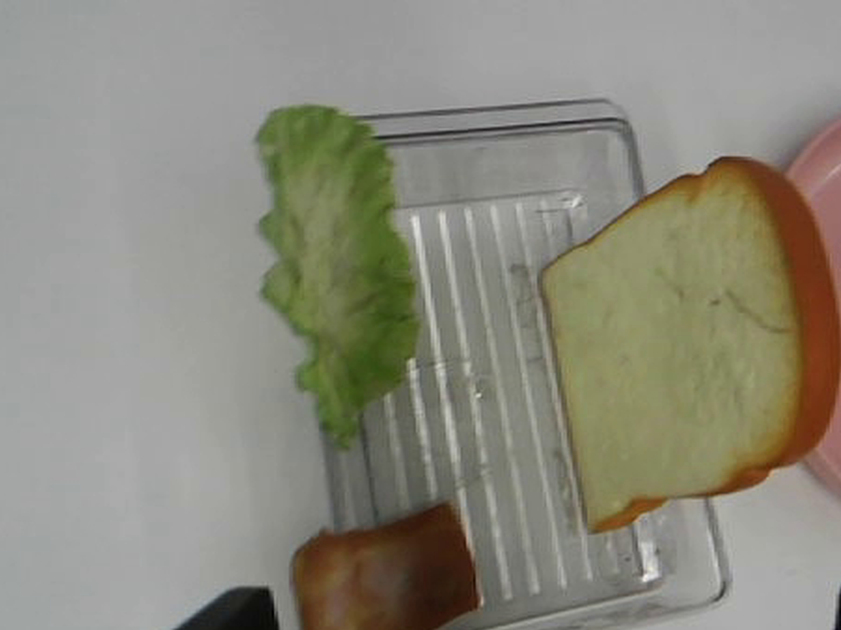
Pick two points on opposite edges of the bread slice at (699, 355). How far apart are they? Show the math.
Physical size ≈ 10.2 cm
Edge pixels: (667, 184), (726, 490)
Size in pixels = sqrt((726 - 667)^2 + (490 - 184)^2) = 312 px
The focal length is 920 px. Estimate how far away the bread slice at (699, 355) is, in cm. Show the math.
Depth = focal length * physical size / size in pixels = 920 * 10.2 / 312 = 30.1 cm
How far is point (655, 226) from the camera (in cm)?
31.0
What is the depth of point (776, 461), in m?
0.271
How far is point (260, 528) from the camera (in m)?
0.340
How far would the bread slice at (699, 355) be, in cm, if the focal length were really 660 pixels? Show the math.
Depth = focal length * physical size / size in pixels = 660 * 10.2 / 312 = 21.6 cm
